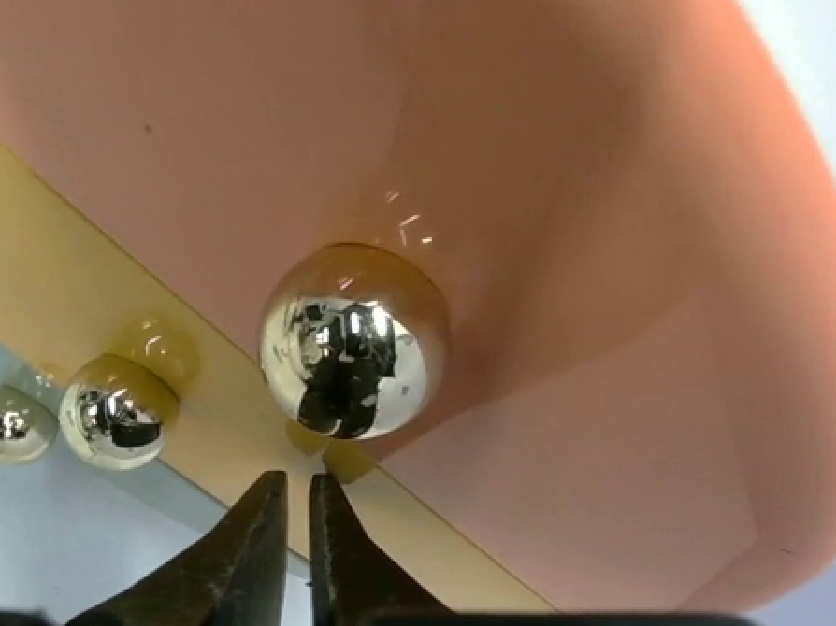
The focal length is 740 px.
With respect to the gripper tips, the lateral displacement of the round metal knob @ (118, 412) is 1.4 in left.
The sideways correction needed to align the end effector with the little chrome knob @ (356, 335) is 0.4 in right.
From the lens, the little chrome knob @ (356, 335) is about 4.3 in away.
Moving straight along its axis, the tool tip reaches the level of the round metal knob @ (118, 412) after 0.4 in.
